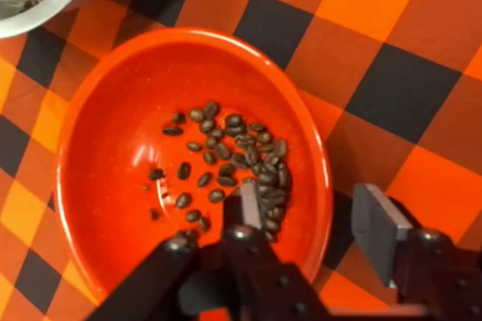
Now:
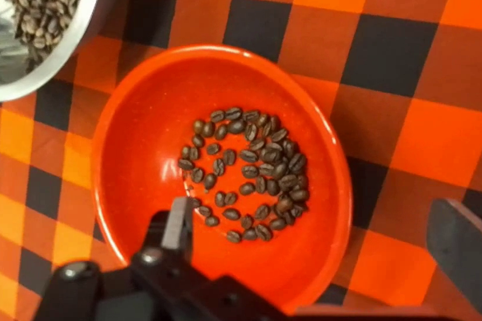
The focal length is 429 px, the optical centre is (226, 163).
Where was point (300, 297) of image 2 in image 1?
out of view
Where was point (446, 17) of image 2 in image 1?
[472, 69]
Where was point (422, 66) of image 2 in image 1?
[434, 113]
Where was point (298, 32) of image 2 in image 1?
[313, 45]
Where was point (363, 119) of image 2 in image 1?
[359, 154]
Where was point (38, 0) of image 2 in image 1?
out of view
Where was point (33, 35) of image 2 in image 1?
out of view
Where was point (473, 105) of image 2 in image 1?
[477, 169]
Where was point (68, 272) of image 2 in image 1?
on the gripper
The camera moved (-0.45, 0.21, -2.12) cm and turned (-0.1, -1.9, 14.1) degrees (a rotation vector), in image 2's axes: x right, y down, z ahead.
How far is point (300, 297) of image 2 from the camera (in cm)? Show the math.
Match in image 1: out of view, so can't triangulate
Depth by eye ≈ 22.7 cm
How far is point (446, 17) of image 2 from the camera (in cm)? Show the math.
Match in image 1: (472, 69)
Lens distortion: small
With the camera's turn undone = (472, 69) rotated by (0.1, 1.9, -14.1) degrees = (460, 6)
Shift in x = 460 - 446 = 14 px
Pixels from centre = 460 - 226 = 234 px
Depth = (focal length · move right - pixels from centre · move ahead) / shift = (429 · (-0.45) - 234 · (-2.12)) / 14 = (-193.05 - (-496.08)) / 14 = 303.03 / 14 = 21.6 cm
